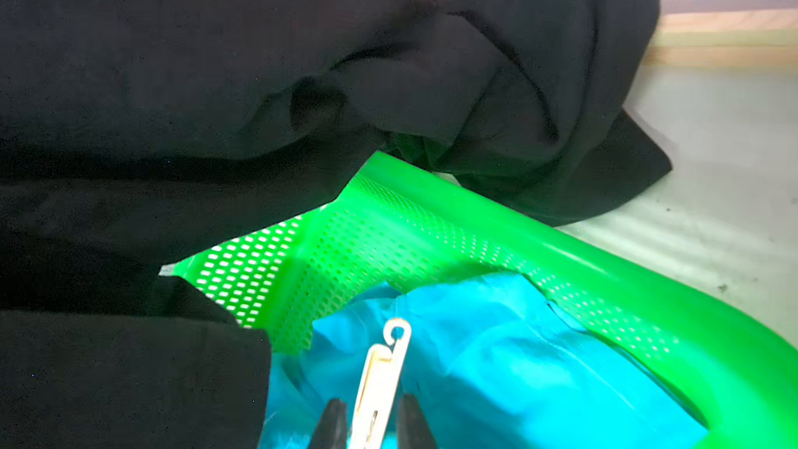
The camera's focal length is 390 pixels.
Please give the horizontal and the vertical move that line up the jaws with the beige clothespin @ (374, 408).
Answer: Left 0.001 metres, then up 0.002 metres.
